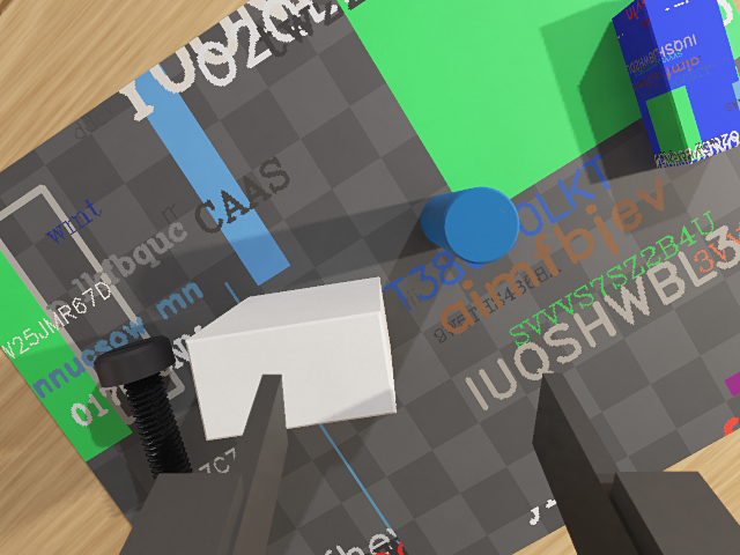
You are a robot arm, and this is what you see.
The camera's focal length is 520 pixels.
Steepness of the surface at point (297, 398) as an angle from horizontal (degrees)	0 deg
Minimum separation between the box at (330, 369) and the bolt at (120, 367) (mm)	33 mm
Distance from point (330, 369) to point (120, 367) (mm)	101 mm
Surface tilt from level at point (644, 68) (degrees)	90 deg
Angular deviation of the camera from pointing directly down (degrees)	8 deg
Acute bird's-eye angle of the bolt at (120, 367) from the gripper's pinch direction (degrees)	75 deg
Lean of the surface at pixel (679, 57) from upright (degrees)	90 deg
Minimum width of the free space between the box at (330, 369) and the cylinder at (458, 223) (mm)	27 mm
